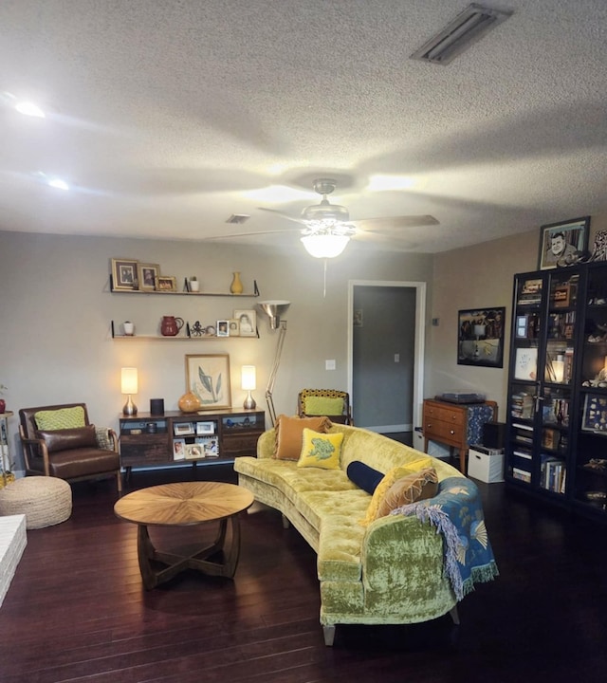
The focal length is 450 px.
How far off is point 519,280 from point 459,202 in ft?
4.79

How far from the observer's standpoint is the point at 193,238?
5.10 meters

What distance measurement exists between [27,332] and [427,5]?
4861 millimetres

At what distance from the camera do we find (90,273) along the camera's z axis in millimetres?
4992

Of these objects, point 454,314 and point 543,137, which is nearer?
point 543,137

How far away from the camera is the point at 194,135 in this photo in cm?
236

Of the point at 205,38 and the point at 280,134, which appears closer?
the point at 205,38

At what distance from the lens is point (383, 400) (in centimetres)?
688

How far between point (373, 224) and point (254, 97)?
137 cm

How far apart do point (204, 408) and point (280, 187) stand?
9.83 ft

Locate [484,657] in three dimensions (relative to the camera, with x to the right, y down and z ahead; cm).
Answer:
(92, 160, 227)

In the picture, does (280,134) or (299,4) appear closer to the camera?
(299,4)

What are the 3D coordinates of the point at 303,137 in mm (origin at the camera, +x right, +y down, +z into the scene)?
(-3, -1086, 2381)

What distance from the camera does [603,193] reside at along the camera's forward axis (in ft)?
11.2

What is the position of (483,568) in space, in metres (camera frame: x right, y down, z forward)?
(0.97, 1.22, 2.41)

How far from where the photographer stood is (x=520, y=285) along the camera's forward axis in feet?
15.2

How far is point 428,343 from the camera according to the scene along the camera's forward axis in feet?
20.8

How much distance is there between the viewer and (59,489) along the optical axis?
12.6ft

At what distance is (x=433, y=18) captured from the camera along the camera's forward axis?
58.7 inches

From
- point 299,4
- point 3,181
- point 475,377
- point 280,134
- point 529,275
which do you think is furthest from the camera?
point 475,377

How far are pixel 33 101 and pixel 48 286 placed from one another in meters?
3.27

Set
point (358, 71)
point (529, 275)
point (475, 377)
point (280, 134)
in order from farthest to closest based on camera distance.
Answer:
point (475, 377) > point (529, 275) > point (280, 134) > point (358, 71)

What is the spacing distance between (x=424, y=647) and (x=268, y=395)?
11.7ft
